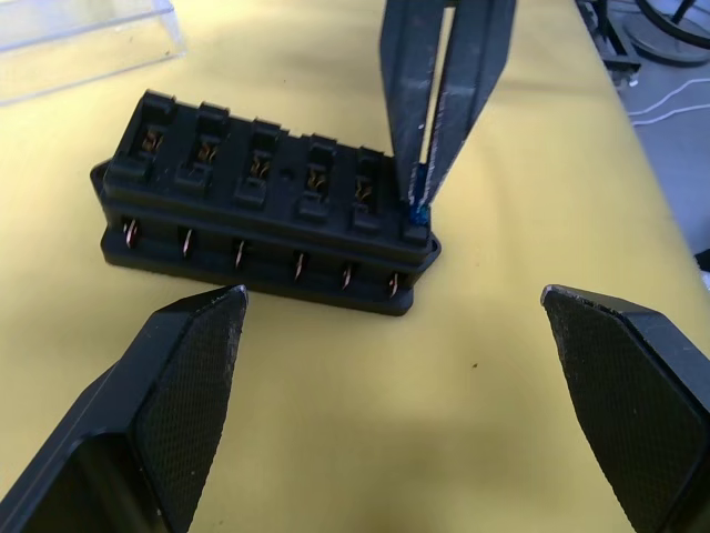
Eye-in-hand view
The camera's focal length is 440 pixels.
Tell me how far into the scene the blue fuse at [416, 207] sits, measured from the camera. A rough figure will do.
0.12 m
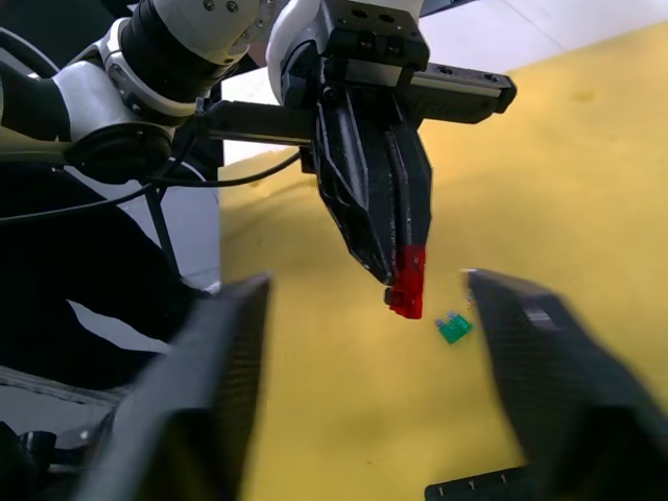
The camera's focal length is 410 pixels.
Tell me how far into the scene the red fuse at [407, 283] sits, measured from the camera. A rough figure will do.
0.10 m
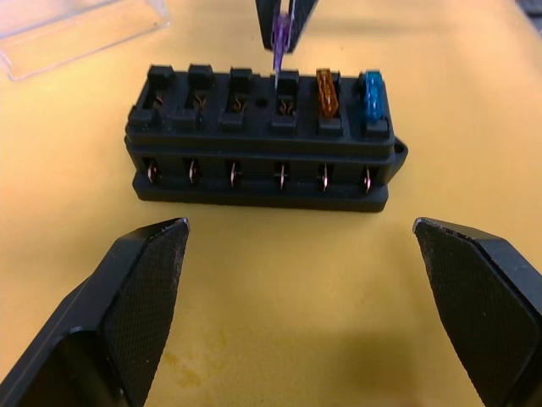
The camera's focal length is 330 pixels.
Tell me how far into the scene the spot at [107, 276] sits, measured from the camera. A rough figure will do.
0.06 m
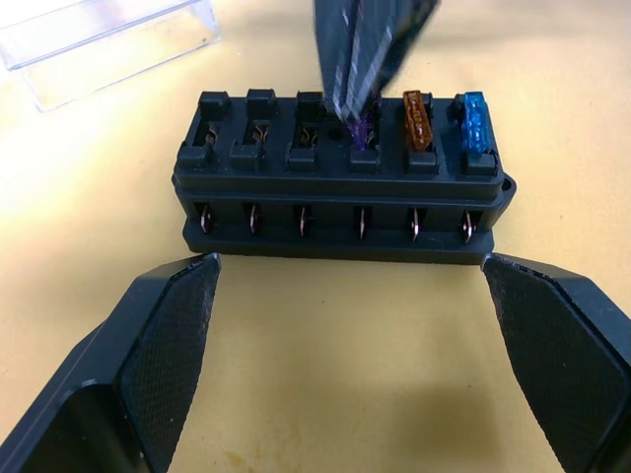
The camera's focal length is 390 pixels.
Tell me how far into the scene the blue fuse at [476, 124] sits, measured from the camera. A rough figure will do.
0.10 m
